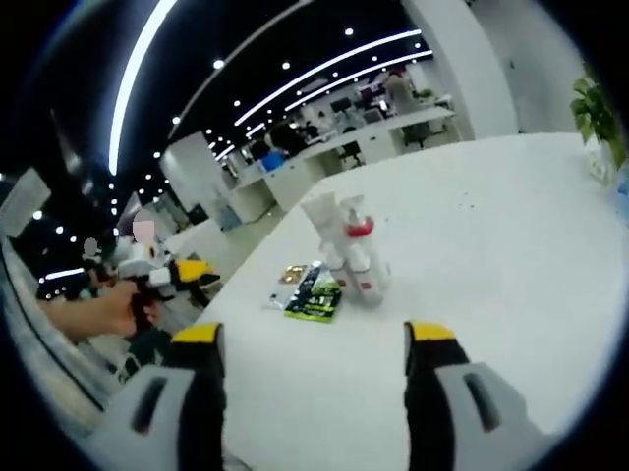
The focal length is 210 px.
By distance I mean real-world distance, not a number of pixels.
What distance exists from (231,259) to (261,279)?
69.61 inches

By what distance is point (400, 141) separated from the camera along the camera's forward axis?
239.8 cm

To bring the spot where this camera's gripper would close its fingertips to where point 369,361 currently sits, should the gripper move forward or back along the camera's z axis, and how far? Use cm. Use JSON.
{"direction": "forward", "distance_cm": 10.9}

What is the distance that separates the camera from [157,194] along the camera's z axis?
4.366 metres

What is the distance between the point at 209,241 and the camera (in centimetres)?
193.9

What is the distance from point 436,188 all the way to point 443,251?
0.272 meters

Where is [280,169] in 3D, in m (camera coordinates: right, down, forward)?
(-0.479, -0.900, 2.754)

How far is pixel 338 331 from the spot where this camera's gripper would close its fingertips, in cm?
20.7

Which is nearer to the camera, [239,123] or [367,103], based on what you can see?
[367,103]

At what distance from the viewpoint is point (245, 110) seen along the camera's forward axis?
15.273ft

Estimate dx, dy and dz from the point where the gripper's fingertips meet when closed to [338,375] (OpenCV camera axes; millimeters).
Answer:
(22, 144, 110)

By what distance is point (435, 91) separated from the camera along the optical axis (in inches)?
144.03

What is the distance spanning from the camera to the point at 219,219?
421.2cm

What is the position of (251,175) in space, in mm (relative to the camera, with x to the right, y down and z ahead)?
(-1101, -1011, 3341)

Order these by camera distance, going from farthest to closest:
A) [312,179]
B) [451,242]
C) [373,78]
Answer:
[373,78], [312,179], [451,242]

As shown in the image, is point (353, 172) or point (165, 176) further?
point (165, 176)

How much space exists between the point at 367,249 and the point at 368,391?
19.8 cm

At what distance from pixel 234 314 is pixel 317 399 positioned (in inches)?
12.80

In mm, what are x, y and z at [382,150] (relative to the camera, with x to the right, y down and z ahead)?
(747, -915, 2051)

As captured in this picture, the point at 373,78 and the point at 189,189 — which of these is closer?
the point at 189,189

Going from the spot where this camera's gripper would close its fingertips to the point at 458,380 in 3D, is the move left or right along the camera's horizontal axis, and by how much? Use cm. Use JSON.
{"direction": "right", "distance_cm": 3.5}

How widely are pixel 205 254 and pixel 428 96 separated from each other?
5.274 meters

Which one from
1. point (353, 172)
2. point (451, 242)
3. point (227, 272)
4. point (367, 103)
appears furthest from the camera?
point (367, 103)

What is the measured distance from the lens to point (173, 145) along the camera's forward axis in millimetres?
3534

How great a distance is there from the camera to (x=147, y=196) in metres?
4.195

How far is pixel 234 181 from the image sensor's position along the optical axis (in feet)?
12.463

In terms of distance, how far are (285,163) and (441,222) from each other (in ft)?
9.647
